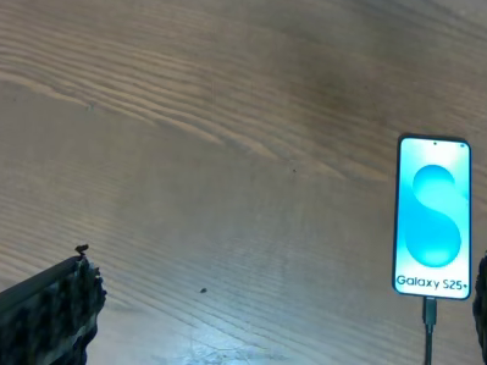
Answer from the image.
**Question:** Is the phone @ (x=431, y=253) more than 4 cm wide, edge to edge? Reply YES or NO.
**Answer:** YES

